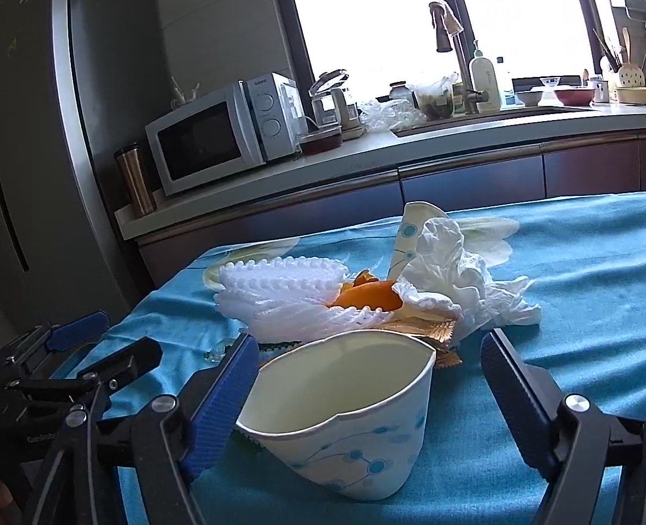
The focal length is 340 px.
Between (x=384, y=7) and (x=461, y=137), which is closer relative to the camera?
(x=461, y=137)

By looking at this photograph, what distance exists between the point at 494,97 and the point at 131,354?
1.243 metres

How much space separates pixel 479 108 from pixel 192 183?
992 mm

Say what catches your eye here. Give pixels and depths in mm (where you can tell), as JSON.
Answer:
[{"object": "pale counter", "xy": [529, 128], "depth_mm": 586}, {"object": "microwave", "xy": [223, 140], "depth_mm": 871}, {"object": "steel refrigerator", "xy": [65, 118]}, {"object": "sink tap", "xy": [442, 32], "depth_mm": 764}]

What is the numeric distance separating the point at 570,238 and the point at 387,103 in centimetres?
91.0

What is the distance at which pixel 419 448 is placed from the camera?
0.475ft

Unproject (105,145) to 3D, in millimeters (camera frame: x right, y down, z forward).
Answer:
(-648, -326, 787)

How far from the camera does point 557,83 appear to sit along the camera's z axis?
0.946m

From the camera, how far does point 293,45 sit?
1.124 m

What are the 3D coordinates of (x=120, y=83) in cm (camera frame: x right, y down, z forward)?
(-68.9, -56.6, 84.1)

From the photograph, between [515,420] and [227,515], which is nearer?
[515,420]

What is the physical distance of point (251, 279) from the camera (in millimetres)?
190

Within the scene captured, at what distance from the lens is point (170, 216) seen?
788 millimetres

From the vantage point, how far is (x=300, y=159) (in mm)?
861

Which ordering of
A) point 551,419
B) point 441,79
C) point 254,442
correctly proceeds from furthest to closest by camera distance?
point 441,79, point 254,442, point 551,419

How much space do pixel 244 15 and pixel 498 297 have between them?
4.416 feet

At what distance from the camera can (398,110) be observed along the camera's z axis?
102.2cm

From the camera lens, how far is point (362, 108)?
109.1cm
